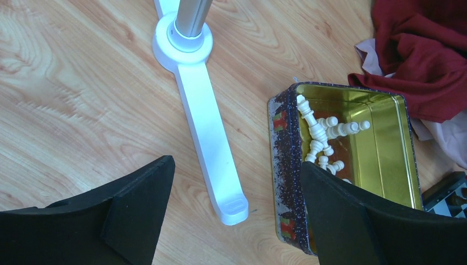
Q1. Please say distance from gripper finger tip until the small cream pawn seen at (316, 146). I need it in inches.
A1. 6.4 in

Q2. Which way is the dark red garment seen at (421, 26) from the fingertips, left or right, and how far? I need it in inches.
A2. 9.8 in to the right

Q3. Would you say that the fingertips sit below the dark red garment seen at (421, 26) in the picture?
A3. yes

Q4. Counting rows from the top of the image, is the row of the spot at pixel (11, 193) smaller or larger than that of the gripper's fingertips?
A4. larger

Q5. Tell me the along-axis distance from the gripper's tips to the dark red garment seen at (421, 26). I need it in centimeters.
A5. 24.7 cm

